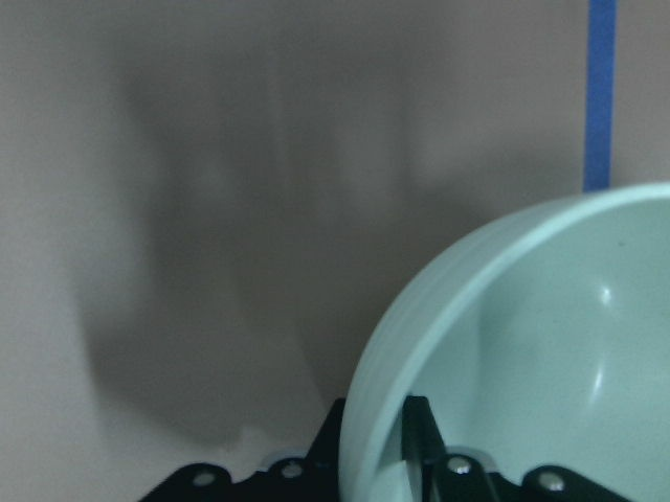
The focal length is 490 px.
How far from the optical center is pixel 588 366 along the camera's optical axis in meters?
0.154

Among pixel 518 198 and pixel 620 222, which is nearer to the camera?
pixel 620 222

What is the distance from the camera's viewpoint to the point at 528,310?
14.9cm

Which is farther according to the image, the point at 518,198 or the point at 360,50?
the point at 518,198

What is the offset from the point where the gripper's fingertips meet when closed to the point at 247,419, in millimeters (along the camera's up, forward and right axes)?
(7, -14, -40)

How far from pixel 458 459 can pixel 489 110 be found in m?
0.098

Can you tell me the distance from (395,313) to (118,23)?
10.3 cm

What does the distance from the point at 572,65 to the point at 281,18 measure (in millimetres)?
90

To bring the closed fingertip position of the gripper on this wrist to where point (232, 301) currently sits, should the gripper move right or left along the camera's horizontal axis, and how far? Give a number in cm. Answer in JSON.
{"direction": "left", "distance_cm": 4.2}

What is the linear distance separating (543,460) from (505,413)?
0.020 metres

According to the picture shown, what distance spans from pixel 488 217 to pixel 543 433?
72 mm

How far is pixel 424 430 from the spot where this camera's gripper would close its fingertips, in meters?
0.031

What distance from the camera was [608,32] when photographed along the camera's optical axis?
0.493 ft

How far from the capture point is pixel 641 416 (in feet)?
0.499

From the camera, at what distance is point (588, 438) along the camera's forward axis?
0.155m

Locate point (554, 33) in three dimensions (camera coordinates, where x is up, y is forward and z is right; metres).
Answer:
(0.066, 0.146, 0.065)

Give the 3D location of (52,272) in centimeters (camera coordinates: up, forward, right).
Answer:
(-0.5, 12.6, -7.4)

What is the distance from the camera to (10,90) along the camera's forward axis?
11.5 cm

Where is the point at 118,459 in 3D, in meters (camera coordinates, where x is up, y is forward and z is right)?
(-0.060, 0.140, -0.063)

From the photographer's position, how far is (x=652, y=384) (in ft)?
0.496

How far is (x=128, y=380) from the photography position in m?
0.136

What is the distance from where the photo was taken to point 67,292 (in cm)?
12.8

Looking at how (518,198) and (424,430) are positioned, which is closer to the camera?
(424,430)

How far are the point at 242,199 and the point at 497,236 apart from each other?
71 millimetres
